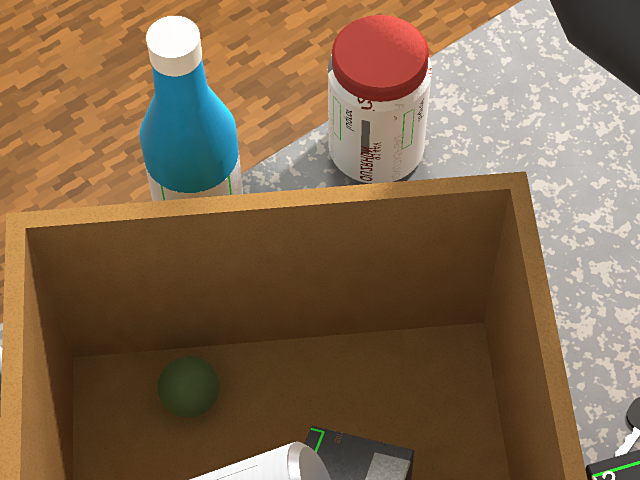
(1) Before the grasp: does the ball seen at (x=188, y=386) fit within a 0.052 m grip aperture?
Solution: Yes.
